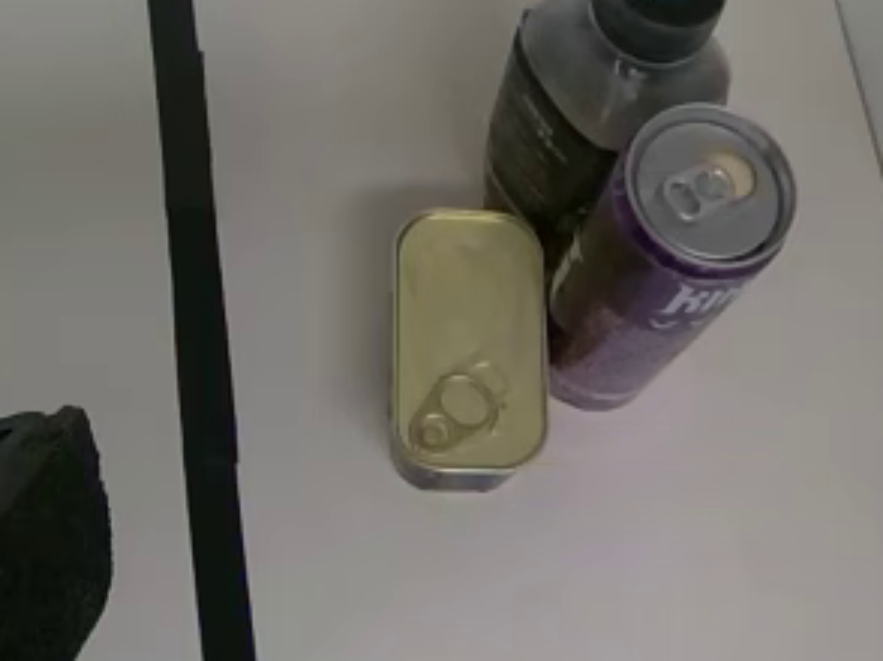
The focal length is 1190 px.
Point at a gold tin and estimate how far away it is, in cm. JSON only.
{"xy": [470, 332], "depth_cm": 43.3}
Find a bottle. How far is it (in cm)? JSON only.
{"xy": [596, 79], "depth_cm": 38.1}
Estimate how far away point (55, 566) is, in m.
0.10
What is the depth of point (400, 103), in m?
0.51
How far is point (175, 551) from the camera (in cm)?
43.0
